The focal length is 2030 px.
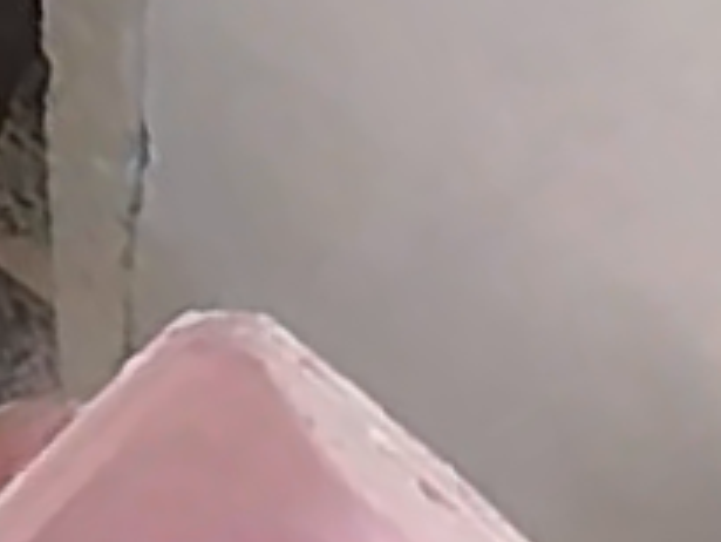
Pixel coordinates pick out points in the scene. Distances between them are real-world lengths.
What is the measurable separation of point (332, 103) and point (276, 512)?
0.500 feet

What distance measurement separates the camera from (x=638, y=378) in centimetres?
59.6

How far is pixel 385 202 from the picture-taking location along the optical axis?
63.5cm

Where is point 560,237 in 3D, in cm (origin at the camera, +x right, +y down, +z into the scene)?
(5.5, -0.9, 56.3)

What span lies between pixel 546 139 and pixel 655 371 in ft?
0.319

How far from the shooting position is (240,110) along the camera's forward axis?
25.70 inches

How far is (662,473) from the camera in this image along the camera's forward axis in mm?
624

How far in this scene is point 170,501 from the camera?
493mm

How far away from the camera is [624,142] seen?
0.497 metres

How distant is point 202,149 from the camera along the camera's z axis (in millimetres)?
702

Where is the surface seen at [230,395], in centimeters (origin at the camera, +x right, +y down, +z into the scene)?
(-3.2, 3.0, 49.6)

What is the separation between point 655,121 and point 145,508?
15.2cm

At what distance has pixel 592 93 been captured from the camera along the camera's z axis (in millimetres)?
487

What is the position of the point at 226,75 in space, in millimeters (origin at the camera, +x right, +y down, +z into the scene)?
(-42, -62, 637)

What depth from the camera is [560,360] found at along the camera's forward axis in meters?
0.627
